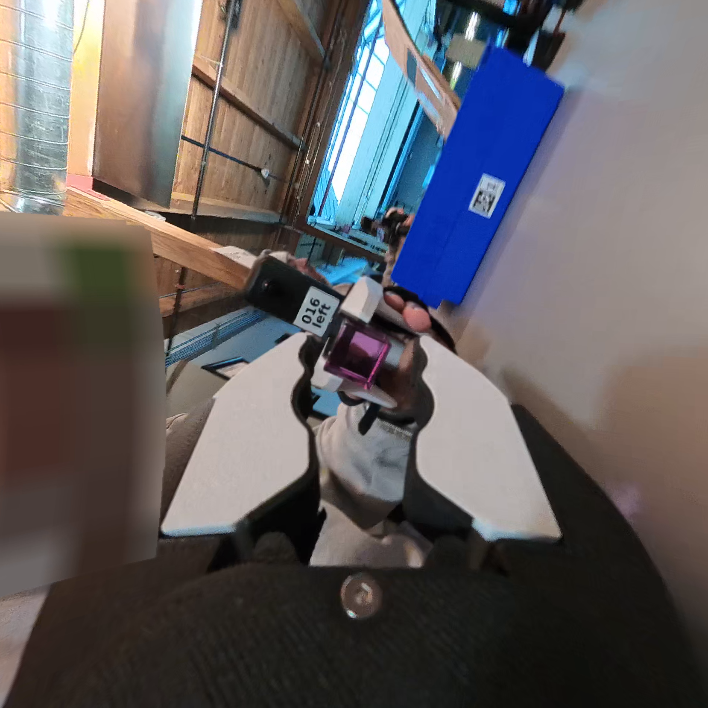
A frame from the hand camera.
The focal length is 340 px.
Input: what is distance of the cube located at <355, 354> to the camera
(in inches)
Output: 6.3 inches
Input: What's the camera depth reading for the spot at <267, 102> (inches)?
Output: 189.9 inches
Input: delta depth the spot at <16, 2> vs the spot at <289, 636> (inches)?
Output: 57.7 inches
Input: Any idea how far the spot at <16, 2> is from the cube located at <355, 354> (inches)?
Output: 96.9 inches
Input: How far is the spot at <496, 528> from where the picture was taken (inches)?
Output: 2.5 inches
